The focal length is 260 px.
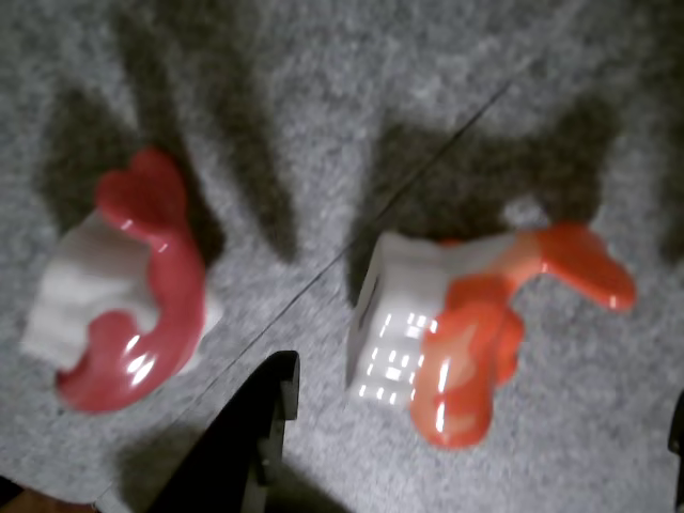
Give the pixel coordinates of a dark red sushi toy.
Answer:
[129, 310]

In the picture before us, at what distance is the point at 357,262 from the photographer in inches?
6.43

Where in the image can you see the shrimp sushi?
[470,342]

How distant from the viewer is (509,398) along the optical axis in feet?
0.631
